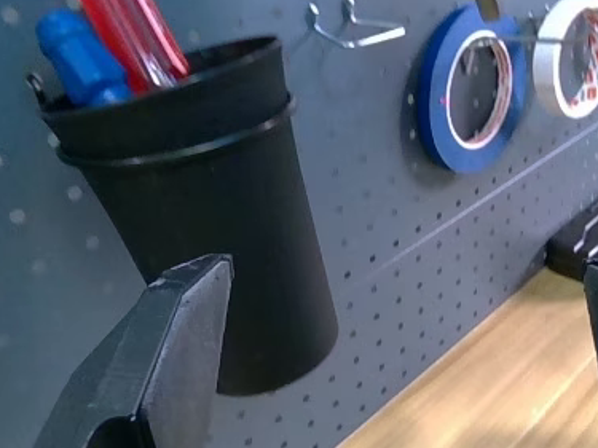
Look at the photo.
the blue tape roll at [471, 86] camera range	44 centimetres
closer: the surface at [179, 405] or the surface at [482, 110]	the surface at [179, 405]
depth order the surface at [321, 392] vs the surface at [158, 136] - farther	the surface at [321, 392]
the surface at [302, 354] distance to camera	24 centimetres
